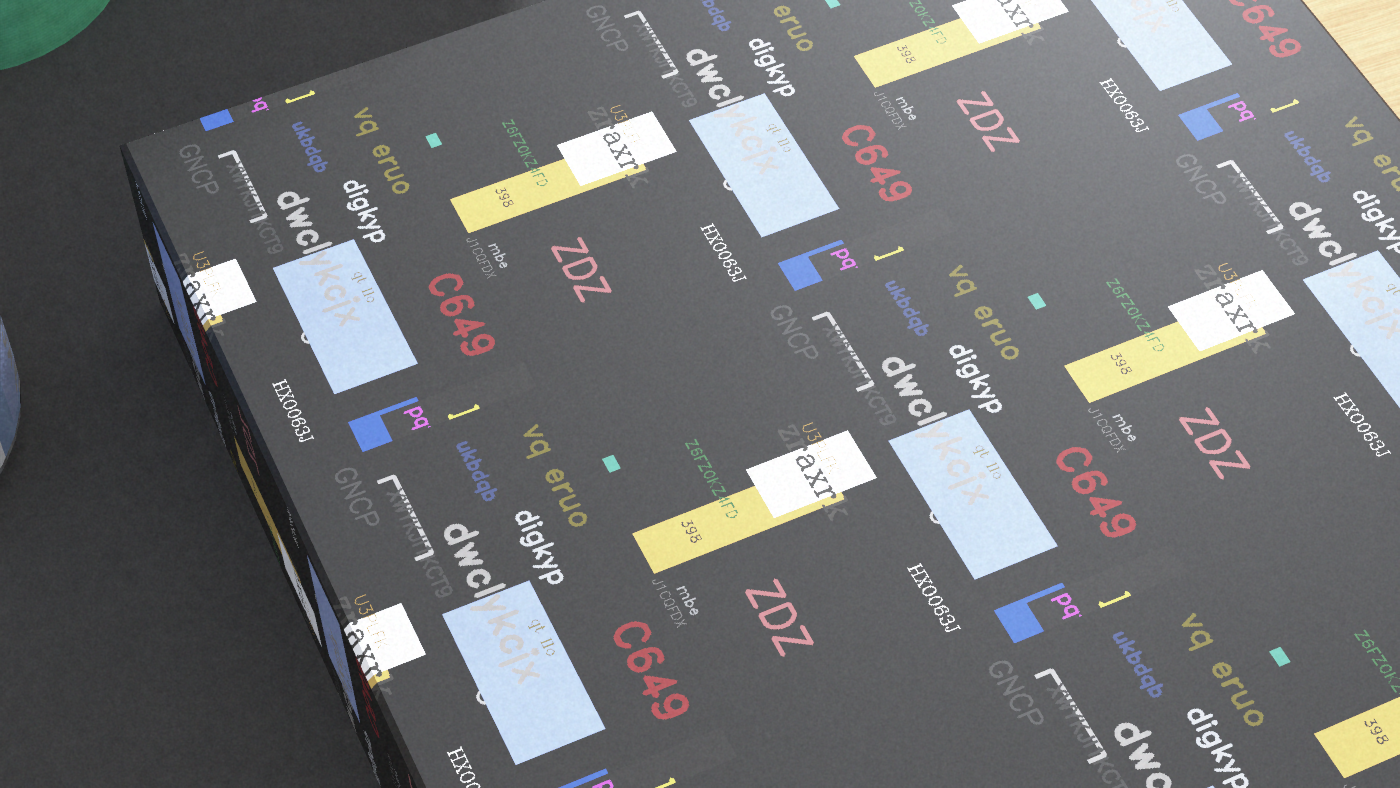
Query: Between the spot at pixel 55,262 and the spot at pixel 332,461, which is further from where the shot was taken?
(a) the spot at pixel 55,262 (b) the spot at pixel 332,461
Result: (a) the spot at pixel 55,262
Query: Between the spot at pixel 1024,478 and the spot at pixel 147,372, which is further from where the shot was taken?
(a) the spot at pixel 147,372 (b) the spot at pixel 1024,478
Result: (a) the spot at pixel 147,372
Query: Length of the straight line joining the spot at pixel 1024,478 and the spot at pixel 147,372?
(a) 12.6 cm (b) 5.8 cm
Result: (a) 12.6 cm
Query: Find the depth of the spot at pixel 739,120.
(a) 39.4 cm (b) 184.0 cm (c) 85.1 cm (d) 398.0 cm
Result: (a) 39.4 cm
